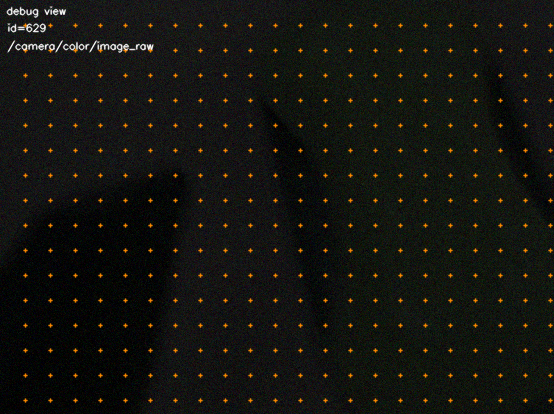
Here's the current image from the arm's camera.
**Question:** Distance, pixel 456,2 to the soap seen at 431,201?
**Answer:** That's roughly 5.3 cm.

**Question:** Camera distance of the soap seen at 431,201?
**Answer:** Its depth is about 11.9 cm.

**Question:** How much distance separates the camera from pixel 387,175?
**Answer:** Looks like 12.3 cm.

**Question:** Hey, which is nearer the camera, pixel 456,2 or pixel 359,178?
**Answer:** It looks like pixel 359,178 is nearer.

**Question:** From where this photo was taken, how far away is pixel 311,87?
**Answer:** I'd say 13.7 cm.

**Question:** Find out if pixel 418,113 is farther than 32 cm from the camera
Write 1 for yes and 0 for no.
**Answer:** 0

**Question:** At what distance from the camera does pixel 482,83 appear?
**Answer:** Depth: 13.9 cm.

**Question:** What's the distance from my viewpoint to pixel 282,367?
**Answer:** It's about 13.3 cm away.

